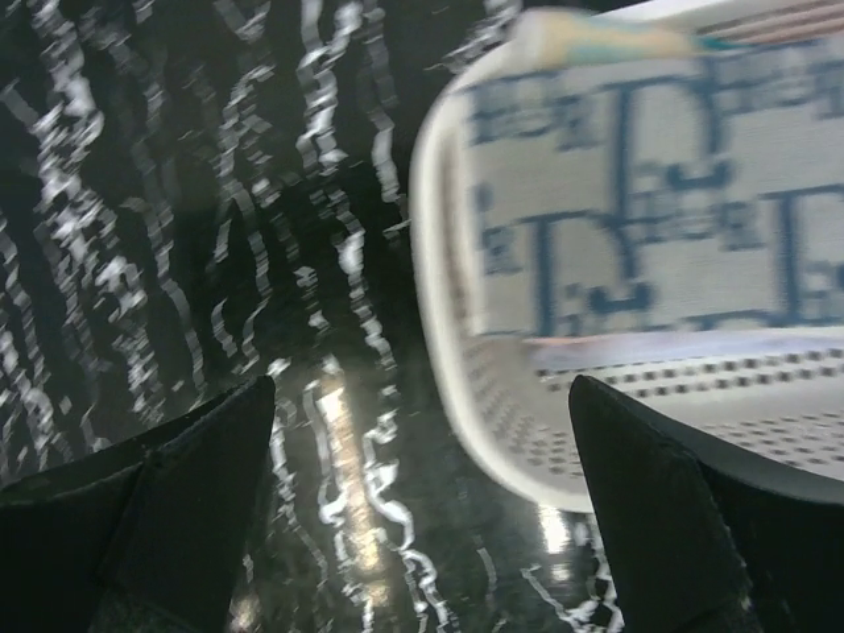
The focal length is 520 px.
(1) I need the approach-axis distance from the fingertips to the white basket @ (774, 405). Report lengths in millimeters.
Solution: 80 mm
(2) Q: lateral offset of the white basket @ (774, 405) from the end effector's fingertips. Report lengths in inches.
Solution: Right by 8.4 in
